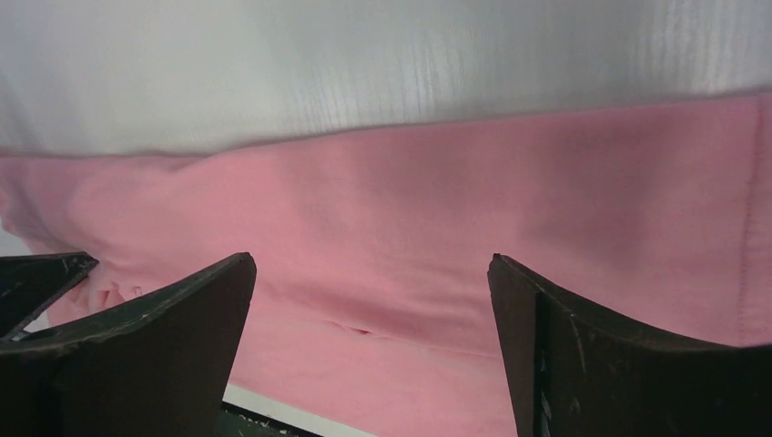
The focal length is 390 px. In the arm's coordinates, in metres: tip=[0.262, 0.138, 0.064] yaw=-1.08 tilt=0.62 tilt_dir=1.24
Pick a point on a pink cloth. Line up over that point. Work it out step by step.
Pink cloth: at (620, 196)
Going straight down, the gripper lands at: (412, 216)
Error right in the image ≈ 0.083 m
Error up in the image ≈ 0.025 m
Image right, in the arm's axes = (cos(yaw), sin(yaw)) = (cos(-1.08), sin(-1.08)) = (0.471, -0.882)
Image up, in the arm's axes = (-sin(yaw), cos(yaw)) = (0.882, 0.471)
Move = error right × image right + error up × image up = 0.083 × (0.471, -0.882) + 0.025 × (0.882, 0.471) = (0.061, -0.061) m
New position = tip + move = (0.262, 0.138) + (0.061, -0.061) = (0.323, 0.077) m
Distance to move = √(0.061² + (-0.061)²) = 0.086 m
Already lined up (within 0.02 m)? 0.086 ≥ 0.02, so no
